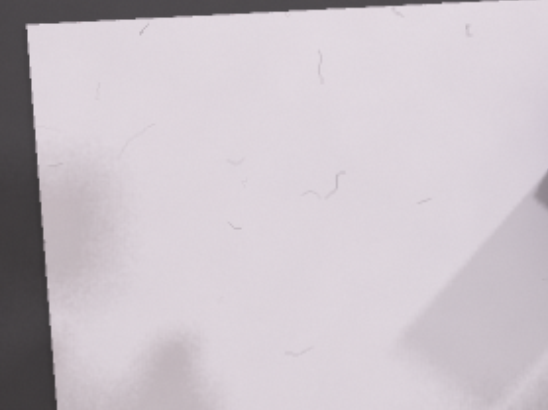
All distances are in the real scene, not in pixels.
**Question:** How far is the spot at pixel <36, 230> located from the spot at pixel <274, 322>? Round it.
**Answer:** approx. 0.07 m

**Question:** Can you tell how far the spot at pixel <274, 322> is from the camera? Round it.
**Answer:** approx. 0.27 m

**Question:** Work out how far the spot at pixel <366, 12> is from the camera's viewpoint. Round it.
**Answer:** approx. 0.25 m

